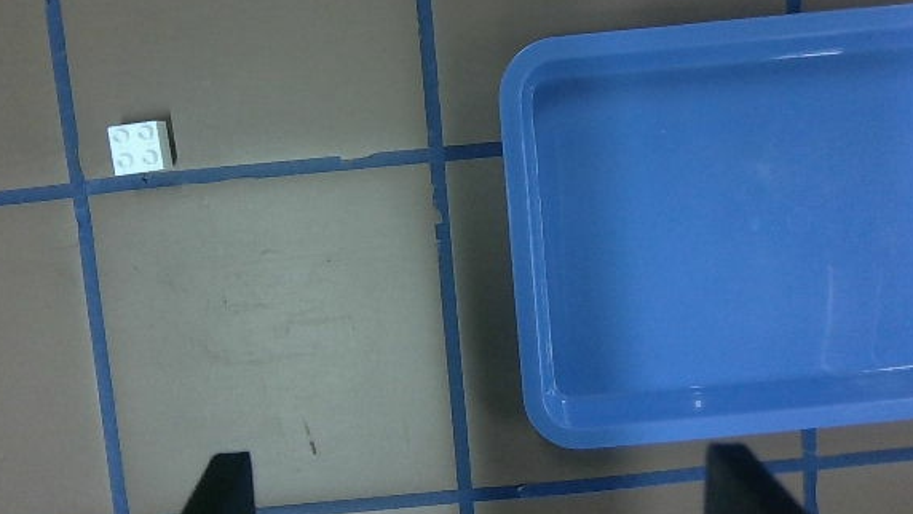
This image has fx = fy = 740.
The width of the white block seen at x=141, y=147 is 4 cm.
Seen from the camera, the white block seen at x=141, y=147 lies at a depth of 48 cm.
